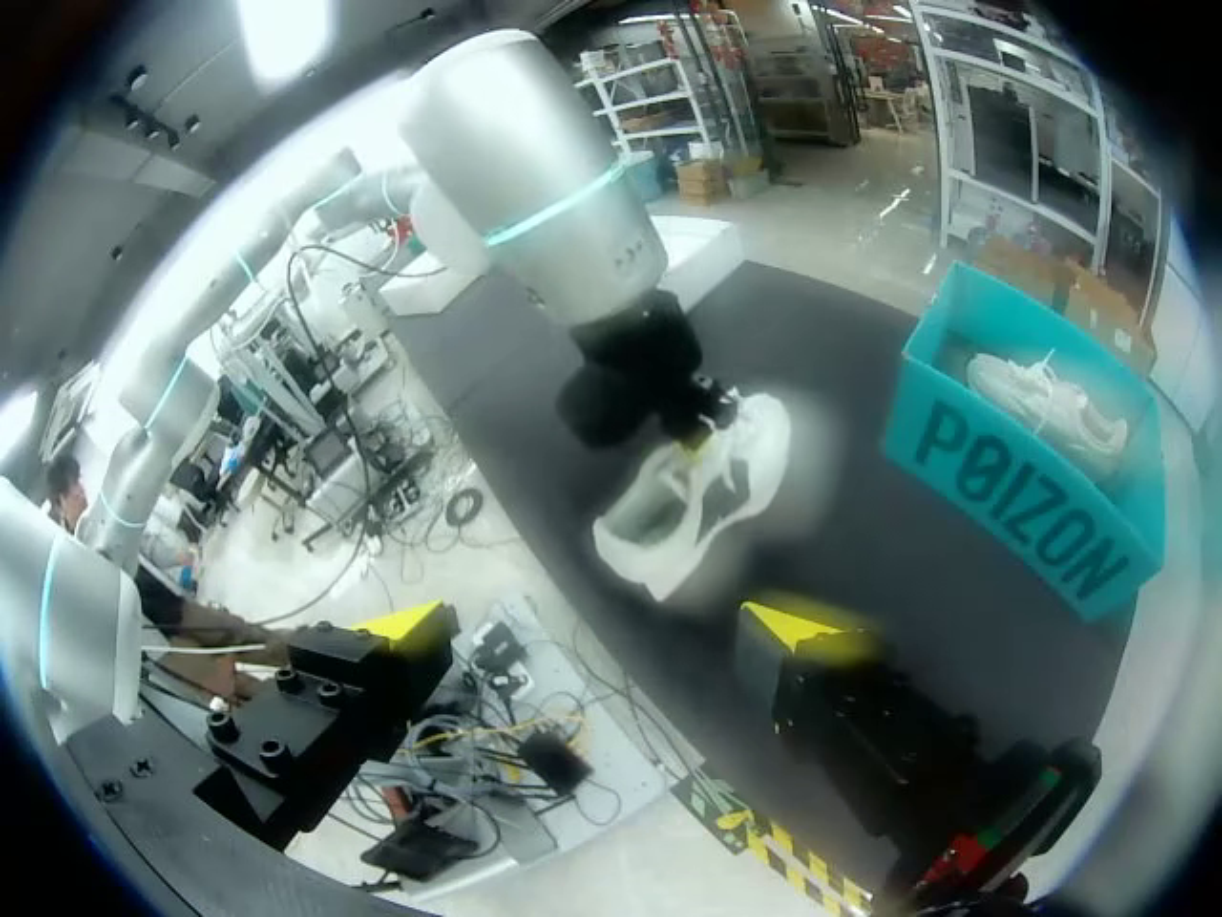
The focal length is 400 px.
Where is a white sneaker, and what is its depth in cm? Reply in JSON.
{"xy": [684, 497], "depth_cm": 39.5}
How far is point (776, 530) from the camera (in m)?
0.42
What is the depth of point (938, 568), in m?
0.31
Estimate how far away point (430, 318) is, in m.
1.23
